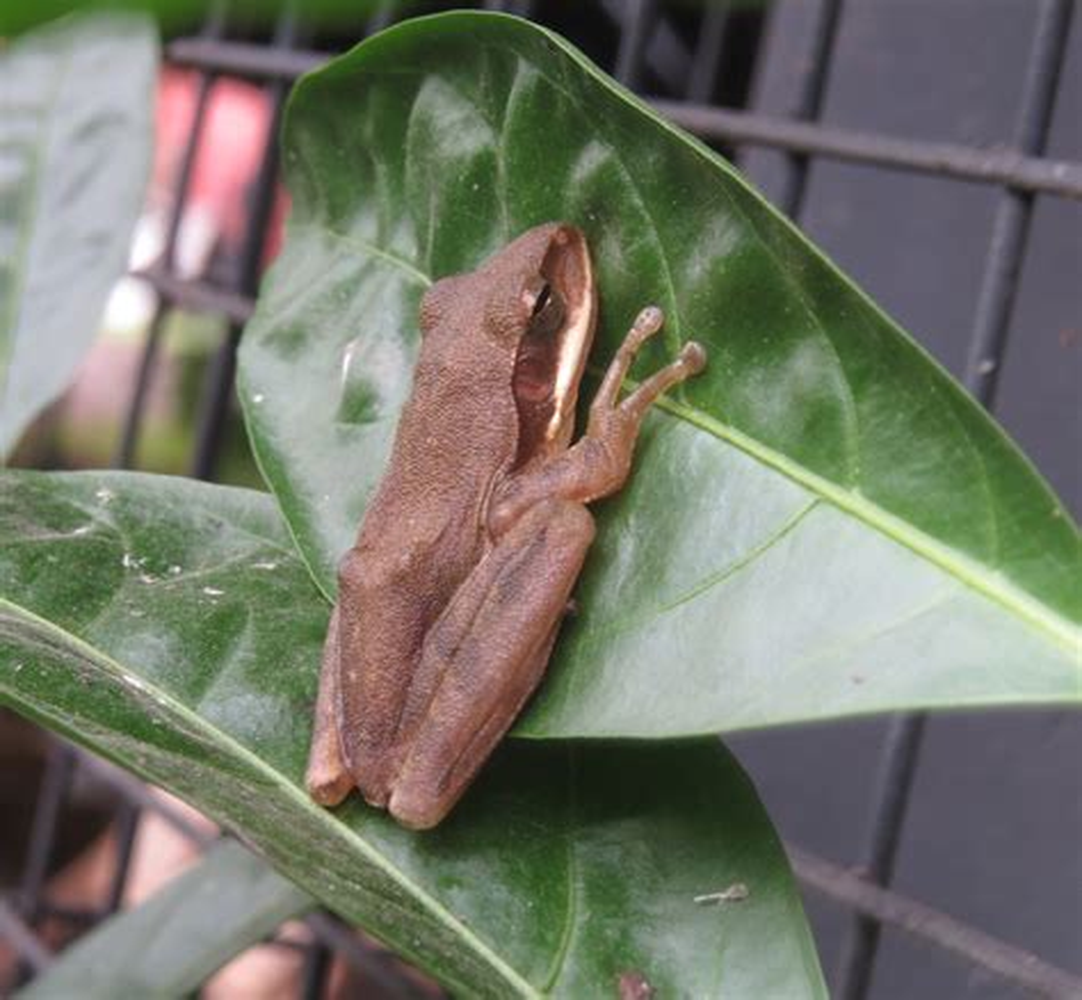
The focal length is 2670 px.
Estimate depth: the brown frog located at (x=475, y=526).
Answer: 24.7 cm
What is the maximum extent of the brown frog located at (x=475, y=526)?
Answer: 5.4 cm
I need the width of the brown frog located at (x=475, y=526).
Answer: 1.9 cm
